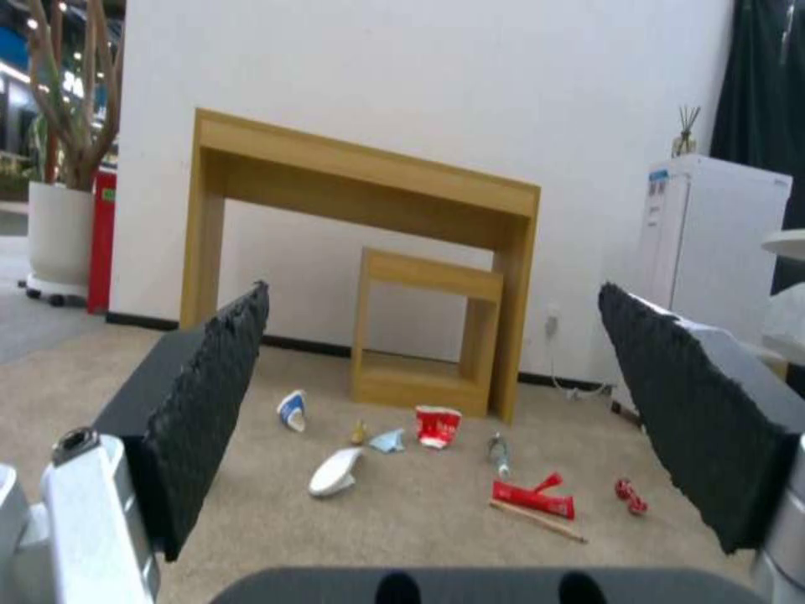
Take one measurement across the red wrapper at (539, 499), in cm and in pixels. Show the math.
Real size ~ 21.9 cm
Edges: (493, 488), (573, 508)
Size in the image = sqrt((573 - 493)**2 + (508 - 488)**2) = 82 px
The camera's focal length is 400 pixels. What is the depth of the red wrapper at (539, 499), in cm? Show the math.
Depth = focal length * real size / size in the image = 400 * 21.9 / 82 = 106.8 cm
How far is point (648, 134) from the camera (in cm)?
235.0
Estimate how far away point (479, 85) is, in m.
2.170
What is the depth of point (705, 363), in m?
0.085
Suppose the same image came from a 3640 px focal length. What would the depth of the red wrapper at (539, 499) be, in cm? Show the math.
Depth = focal length * real size / size in the image = 3640 * 21.9 / 82 = 972.1 cm
